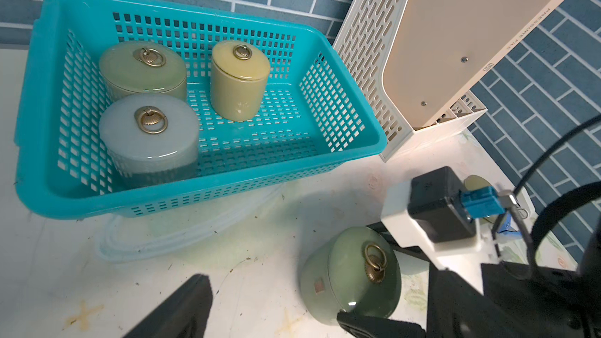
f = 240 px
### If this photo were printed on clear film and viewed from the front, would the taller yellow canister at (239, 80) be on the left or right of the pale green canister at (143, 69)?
right

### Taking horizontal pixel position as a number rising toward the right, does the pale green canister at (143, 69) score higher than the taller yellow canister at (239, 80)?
no

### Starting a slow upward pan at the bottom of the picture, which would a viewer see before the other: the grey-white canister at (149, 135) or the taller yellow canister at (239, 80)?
the grey-white canister

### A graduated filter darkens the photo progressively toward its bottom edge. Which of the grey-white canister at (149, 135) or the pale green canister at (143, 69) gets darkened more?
the grey-white canister

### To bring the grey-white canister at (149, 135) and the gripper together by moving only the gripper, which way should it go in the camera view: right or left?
left

